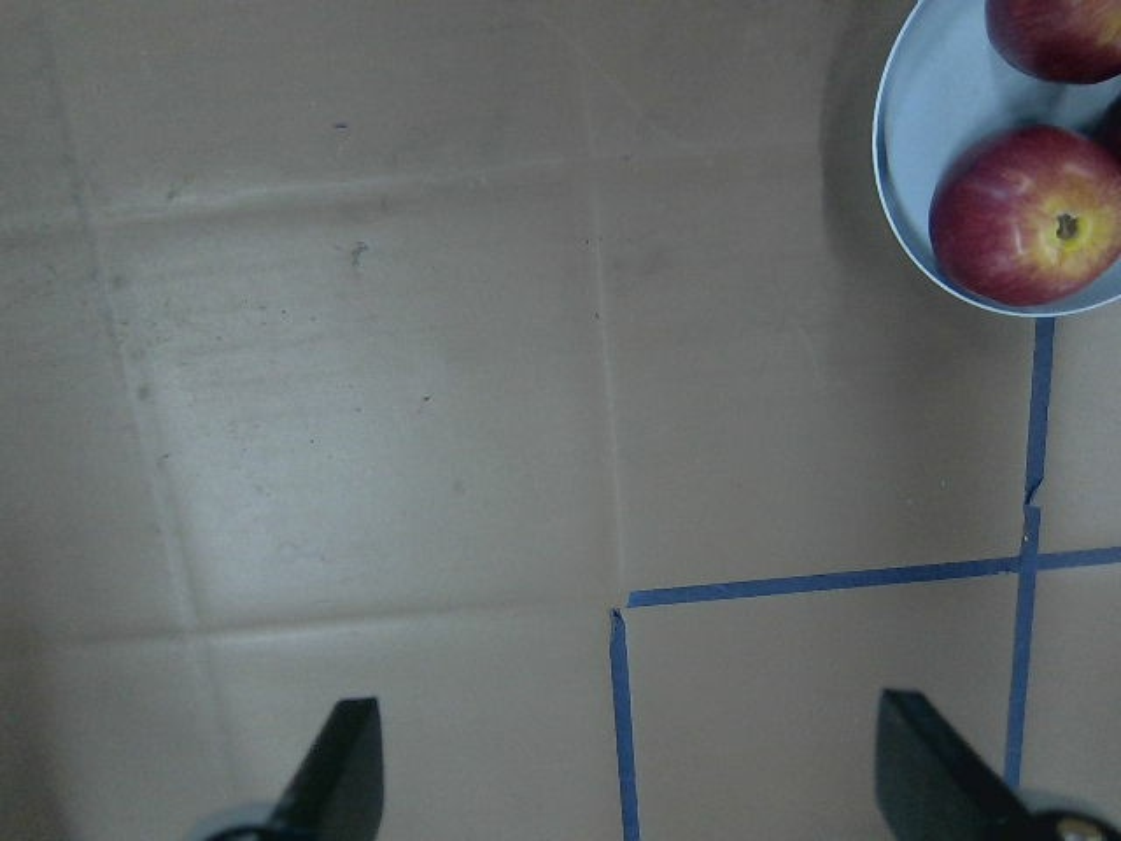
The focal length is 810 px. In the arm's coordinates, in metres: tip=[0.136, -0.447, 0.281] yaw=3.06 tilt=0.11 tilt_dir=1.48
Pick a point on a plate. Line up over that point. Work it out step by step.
Plate: pixel (948, 95)
Spot straight below the gripper: (588, 420)
Offset right in the picture: about 0.175 m
Offset up in the picture: about 0.162 m
Picture right, in the arm's axes = (cos(yaw), sin(yaw)) = (cos(3.06), sin(3.06)) = (-0.997, 0.082)
Picture up, in the arm's axes = (-sin(yaw), cos(yaw)) = (-0.082, -0.997)
Move = offset right * picture right + offset up * picture up = 0.175 * (-0.997, 0.082) + 0.162 * (-0.082, -0.997) = (-0.188, -0.147) m
Target = tip + move = (0.136, -0.447) + (-0.188, -0.147) = (-0.052, -0.594) m
Distance to move = sqrt((-0.188)^2 + (-0.147)^2) = 0.239 m
Lined up before the move (within 0.02 m)? 0.239 >= 0.02, so no
